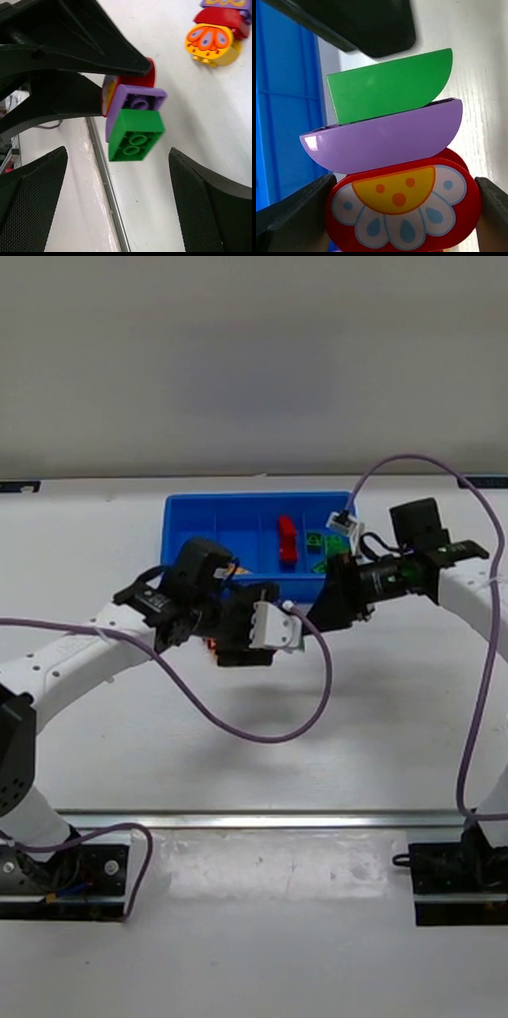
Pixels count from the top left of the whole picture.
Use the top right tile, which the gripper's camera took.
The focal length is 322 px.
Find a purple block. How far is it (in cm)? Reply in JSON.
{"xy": [382, 140], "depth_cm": 12.2}
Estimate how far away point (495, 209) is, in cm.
10.5
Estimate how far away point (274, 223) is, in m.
0.09
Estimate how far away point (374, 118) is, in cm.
12.1
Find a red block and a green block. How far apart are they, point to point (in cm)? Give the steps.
Red block: pixel (402, 195), depth: about 12.6 cm
Green block: pixel (389, 88), depth: about 11.9 cm
Gap in the image plane: about 4.1 cm
Depth gap = 12.6 - 11.9 = 0.7 cm
Total distance = sqrt(gap in the image plane^2 + depth gap^2) = sqrt(4.1^2 + 0.7^2) = 4.2 cm
